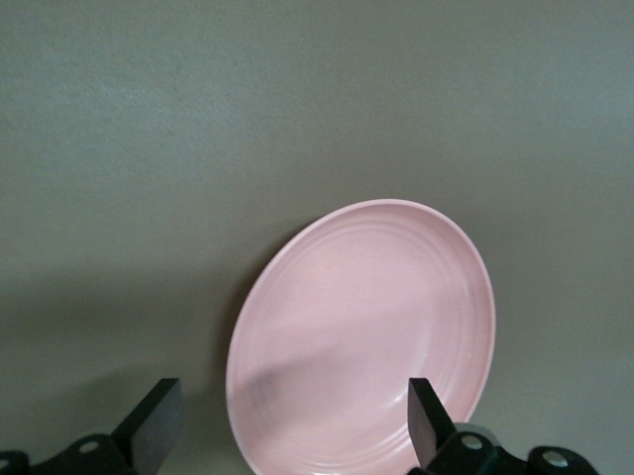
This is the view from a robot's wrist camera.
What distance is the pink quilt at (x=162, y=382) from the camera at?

no pink quilt in this image

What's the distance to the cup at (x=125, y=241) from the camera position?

cup not visible

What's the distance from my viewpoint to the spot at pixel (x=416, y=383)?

5.6 in

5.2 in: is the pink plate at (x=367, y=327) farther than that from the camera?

yes

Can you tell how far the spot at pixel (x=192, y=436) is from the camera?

8.5 in

